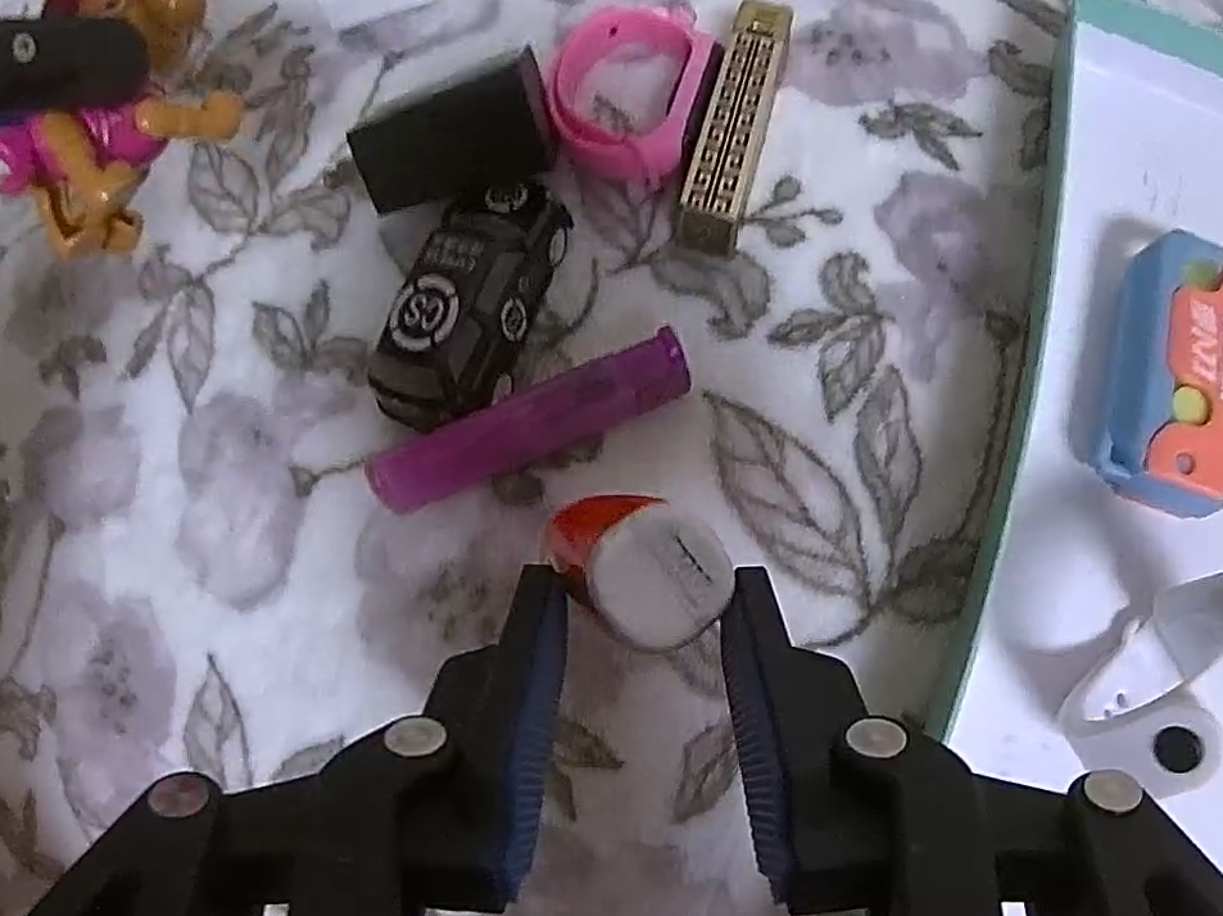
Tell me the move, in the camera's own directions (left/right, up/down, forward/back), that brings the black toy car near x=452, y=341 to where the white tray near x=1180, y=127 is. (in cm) 21.7 to the right, 7.2 up and 2.0 forward
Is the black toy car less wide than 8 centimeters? yes
